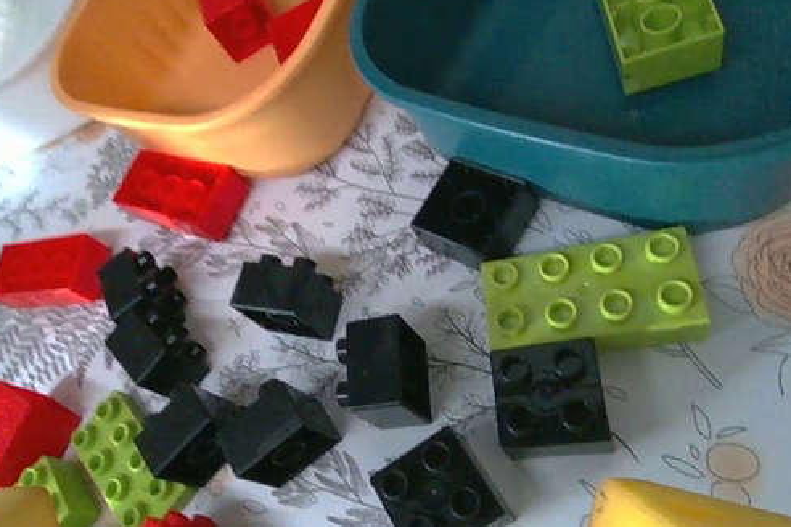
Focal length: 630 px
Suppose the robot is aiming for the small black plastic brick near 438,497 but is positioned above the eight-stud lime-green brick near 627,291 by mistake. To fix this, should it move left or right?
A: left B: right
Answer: A
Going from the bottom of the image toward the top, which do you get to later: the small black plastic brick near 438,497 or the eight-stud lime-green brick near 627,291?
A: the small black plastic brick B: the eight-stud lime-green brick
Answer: B
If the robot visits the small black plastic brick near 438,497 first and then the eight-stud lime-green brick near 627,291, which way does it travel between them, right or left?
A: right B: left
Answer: A
